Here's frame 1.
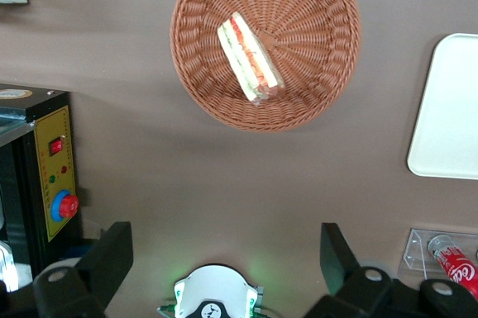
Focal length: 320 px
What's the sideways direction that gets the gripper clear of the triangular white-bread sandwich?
left
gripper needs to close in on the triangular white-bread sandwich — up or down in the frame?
up
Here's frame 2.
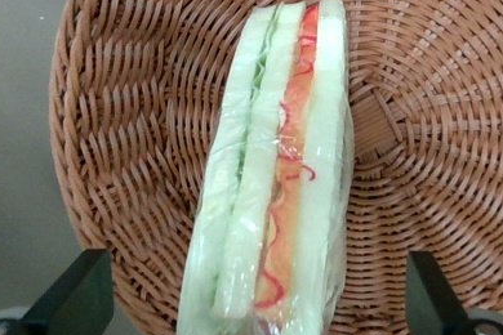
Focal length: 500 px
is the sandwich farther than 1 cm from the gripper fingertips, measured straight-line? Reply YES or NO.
YES
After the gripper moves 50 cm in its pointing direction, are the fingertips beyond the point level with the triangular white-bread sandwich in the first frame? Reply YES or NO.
YES
